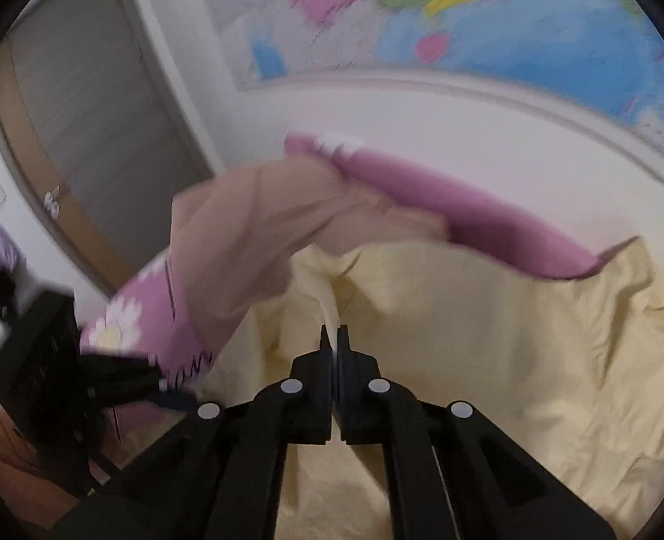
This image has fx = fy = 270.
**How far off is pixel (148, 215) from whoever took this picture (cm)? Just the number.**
104.0

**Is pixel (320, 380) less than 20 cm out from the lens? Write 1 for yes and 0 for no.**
1

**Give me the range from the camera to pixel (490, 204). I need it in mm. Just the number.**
211

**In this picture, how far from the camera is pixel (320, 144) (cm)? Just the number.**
38.8

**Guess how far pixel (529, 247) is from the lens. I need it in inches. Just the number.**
7.2

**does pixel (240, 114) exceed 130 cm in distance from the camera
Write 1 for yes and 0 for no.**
0

